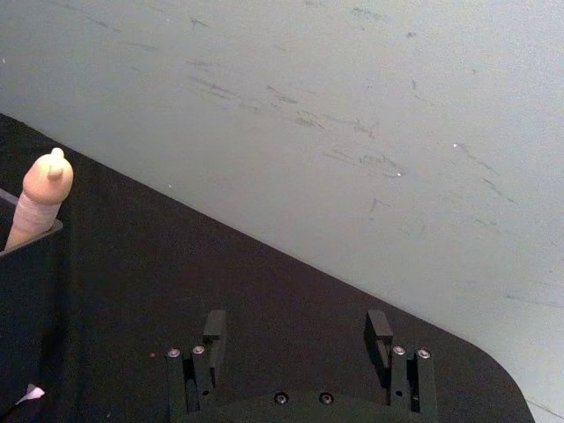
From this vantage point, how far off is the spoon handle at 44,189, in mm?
About 142 millimetres from the camera.
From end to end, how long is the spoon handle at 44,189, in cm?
It's about 4.8 centimetres long.
